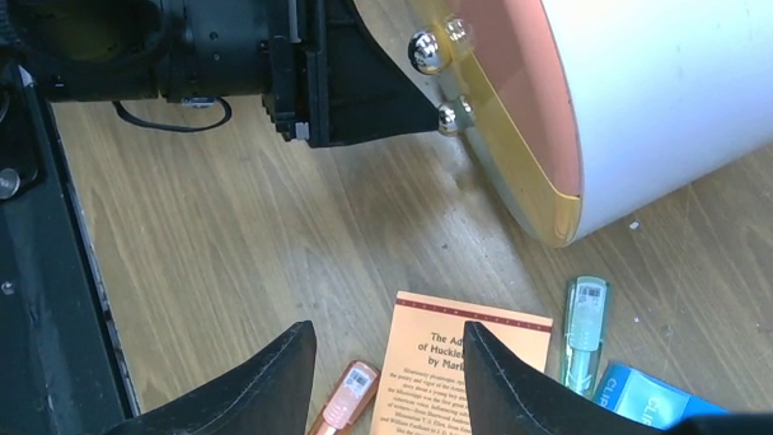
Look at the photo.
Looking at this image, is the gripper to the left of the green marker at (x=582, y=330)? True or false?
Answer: True.
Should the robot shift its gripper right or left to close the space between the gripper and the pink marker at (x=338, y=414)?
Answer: left
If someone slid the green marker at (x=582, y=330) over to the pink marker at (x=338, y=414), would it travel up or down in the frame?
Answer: down
